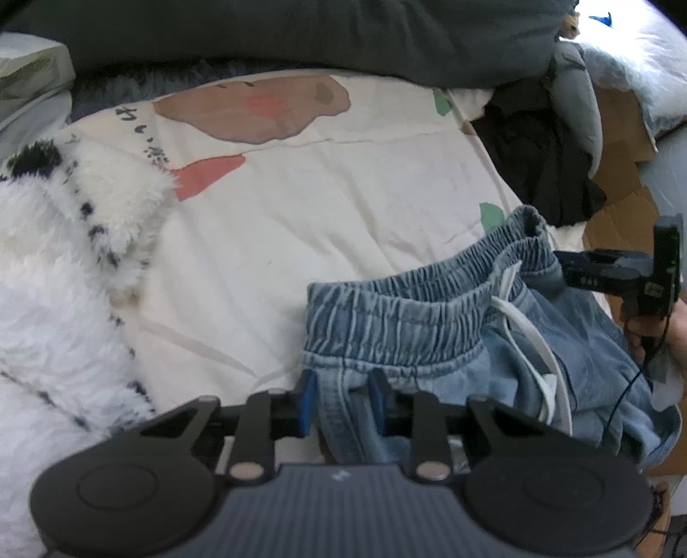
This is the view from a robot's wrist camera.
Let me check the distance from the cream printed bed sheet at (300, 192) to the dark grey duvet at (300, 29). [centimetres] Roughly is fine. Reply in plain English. The segment joining the cream printed bed sheet at (300, 192) and the dark grey duvet at (300, 29) has a length of 17 cm.
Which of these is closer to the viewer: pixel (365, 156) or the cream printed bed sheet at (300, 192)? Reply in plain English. Measured from the camera, the closer of pixel (365, 156) and the cream printed bed sheet at (300, 192) is the cream printed bed sheet at (300, 192).
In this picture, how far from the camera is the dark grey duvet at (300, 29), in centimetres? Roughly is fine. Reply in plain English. The dark grey duvet at (300, 29) appears at a camera distance of 21 cm.
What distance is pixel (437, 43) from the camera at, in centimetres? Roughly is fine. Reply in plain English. The camera is separated from pixel (437, 43) by 25 cm.
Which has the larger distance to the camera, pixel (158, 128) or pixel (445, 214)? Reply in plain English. Between pixel (158, 128) and pixel (445, 214), the more distant from the lens is pixel (445, 214).
